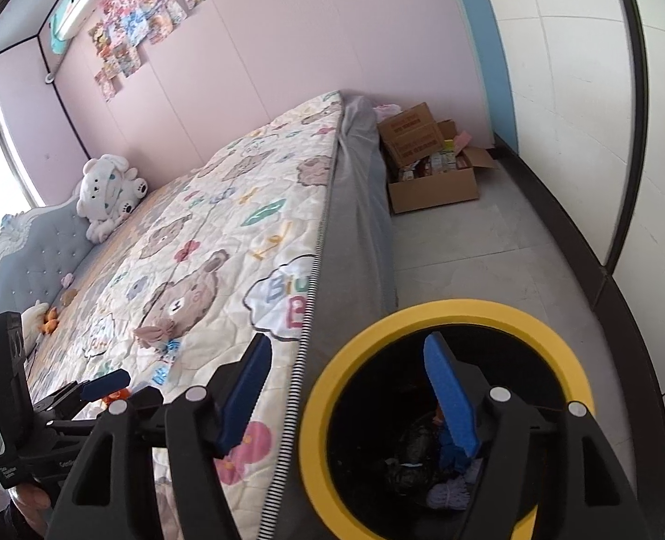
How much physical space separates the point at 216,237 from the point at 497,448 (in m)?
0.636

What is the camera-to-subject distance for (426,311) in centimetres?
29.5

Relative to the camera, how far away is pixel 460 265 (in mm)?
1003

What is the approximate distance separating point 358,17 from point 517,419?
5.259ft

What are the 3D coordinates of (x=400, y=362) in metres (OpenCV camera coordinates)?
(0.078, 0.108, 0.315)

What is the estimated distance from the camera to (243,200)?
70.1cm

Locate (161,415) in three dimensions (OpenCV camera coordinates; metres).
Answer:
(-0.055, 0.046, 0.070)

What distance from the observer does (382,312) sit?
562mm

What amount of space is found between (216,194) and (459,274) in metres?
0.896

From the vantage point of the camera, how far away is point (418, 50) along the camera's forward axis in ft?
3.562

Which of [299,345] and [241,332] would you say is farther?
[241,332]

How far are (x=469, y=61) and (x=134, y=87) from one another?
212.7cm

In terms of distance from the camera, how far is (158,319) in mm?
451

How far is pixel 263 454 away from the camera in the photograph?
0.218 m

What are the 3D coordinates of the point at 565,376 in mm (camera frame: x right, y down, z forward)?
(209, 100, 183)

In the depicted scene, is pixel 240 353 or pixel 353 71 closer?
pixel 240 353

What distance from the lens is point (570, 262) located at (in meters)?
0.742

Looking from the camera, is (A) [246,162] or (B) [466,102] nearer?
(A) [246,162]

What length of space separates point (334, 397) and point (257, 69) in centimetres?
165.3

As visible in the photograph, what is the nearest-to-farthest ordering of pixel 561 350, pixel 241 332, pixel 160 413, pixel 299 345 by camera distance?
pixel 160 413
pixel 561 350
pixel 299 345
pixel 241 332

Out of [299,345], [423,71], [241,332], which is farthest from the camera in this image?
[423,71]

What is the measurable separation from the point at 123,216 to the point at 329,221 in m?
2.038

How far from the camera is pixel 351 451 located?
0.280 m
